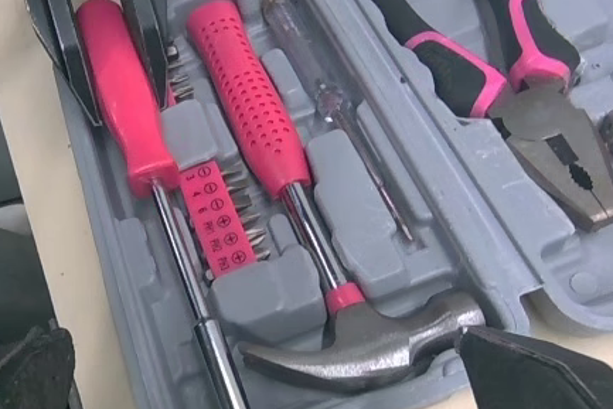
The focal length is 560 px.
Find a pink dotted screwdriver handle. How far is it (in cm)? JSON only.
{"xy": [262, 123], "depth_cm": 21.1}
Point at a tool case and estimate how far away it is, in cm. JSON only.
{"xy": [499, 242], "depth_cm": 18.1}
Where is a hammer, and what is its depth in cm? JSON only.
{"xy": [373, 350], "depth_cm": 17.5}
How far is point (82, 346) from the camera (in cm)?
21.1
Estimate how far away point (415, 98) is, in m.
0.209
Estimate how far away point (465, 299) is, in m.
0.177
